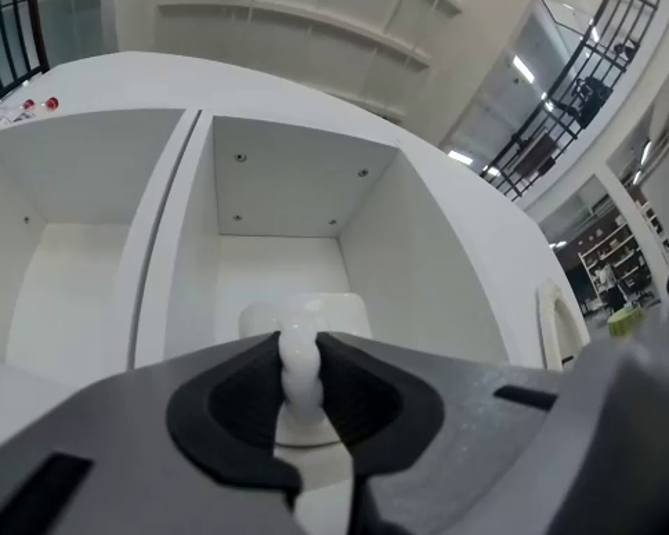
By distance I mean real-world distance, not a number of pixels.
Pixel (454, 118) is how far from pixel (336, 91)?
113.6 inches

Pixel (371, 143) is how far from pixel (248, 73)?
50.1 inches

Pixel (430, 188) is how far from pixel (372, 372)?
9.7 inches

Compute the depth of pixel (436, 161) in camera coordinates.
41.5 inches

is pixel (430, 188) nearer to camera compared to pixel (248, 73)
yes

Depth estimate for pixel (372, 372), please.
2.8 inches

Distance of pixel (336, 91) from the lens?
159.0 inches

